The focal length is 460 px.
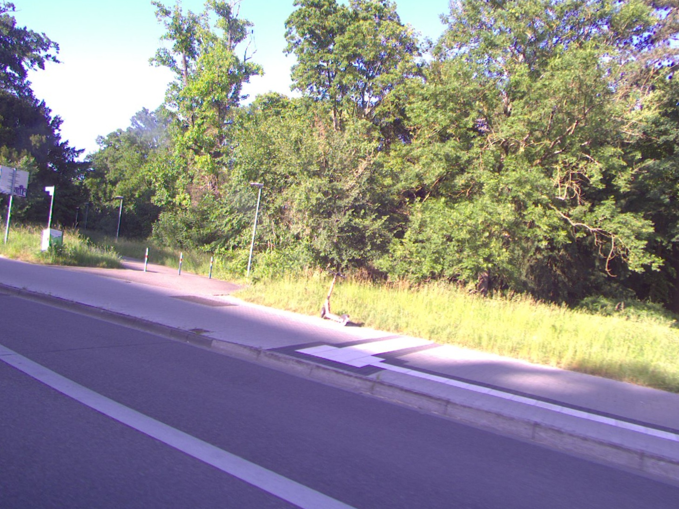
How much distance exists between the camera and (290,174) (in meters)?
23.5

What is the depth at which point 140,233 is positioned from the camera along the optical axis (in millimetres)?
47037

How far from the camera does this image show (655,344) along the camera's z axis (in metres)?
10.9

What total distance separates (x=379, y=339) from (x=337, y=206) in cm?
1169

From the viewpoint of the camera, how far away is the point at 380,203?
2408 centimetres

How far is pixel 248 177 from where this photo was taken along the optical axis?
23.6 m

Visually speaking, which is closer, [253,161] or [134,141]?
[253,161]

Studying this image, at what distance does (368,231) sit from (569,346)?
11.0 metres

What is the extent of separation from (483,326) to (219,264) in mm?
18366

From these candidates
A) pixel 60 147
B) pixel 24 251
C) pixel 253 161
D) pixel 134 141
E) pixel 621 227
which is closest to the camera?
pixel 24 251

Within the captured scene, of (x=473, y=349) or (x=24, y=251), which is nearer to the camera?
(x=473, y=349)

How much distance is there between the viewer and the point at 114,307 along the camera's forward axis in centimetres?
962

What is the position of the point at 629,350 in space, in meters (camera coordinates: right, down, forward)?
(6.50, 2.08, 10.07)

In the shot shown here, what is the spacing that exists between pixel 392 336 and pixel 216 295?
21.4 feet

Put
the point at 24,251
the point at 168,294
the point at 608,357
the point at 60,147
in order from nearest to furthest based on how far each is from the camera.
the point at 608,357 → the point at 168,294 → the point at 24,251 → the point at 60,147

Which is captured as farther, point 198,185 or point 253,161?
point 198,185

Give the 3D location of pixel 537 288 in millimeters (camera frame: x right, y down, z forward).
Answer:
(14030, 2306, 32112)

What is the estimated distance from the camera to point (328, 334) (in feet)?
30.5

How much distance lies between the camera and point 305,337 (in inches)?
344

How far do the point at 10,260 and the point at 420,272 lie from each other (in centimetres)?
1525

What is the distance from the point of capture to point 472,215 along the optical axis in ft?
60.0

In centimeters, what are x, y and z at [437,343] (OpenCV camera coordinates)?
(218, 190, 1003)

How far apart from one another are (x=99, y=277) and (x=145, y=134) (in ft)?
234
